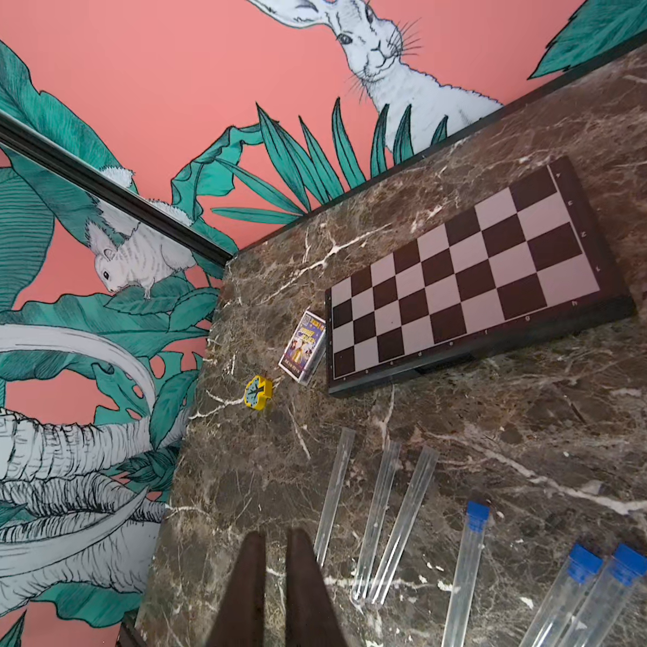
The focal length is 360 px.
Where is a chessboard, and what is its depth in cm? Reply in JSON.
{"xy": [507, 279], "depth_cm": 32.4}
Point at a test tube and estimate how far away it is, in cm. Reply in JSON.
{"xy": [478, 513], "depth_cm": 29.7}
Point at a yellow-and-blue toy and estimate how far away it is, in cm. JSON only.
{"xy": [259, 387], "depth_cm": 58.0}
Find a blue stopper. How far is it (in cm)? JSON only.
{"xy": [632, 564], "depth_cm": 22.5}
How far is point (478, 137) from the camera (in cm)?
43.0
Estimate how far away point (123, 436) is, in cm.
72.0
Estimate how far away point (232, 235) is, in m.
0.820
